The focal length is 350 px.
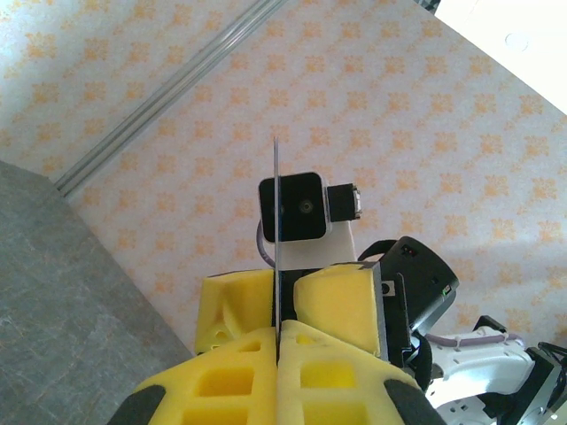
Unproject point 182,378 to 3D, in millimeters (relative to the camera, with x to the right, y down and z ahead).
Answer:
(-18, 31, 65)

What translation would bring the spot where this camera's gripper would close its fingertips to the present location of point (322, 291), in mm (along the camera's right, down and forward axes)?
(14, -8, 27)

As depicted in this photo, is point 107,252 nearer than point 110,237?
Yes

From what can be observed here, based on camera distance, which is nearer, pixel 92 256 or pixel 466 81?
pixel 92 256

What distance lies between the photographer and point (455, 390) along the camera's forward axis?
33.5 centimetres

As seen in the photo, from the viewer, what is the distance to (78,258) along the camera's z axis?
625mm

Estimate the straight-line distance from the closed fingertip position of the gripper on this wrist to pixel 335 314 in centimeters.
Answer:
3.1

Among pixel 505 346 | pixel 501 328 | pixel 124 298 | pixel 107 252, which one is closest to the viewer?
pixel 505 346

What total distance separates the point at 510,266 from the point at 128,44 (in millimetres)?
906

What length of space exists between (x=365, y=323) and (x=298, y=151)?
2.345 ft

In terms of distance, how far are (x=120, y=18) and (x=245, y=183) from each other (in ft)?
1.32

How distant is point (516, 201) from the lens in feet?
2.44

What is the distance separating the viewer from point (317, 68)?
2.774ft

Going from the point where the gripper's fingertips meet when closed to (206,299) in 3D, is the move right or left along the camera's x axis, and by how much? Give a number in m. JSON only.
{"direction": "left", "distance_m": 0.031}

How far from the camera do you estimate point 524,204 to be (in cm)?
74.1

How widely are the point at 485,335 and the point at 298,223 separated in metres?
0.33

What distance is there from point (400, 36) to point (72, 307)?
2.909ft

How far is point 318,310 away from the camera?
0.384 feet

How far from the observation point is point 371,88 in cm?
82.2

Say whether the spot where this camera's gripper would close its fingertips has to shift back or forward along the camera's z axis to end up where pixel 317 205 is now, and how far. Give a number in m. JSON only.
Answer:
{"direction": "forward", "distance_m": 0.117}

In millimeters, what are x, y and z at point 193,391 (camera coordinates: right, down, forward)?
(-16, 33, 63)

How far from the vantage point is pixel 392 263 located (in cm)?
26.4

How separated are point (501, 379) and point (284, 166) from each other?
571 millimetres

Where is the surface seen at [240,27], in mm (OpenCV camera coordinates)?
(-95, -458, 854)

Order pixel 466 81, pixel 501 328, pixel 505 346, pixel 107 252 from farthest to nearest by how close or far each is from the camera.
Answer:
1. pixel 466 81
2. pixel 107 252
3. pixel 501 328
4. pixel 505 346

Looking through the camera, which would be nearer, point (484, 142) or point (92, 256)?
point (92, 256)

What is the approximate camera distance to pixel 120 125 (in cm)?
83.4
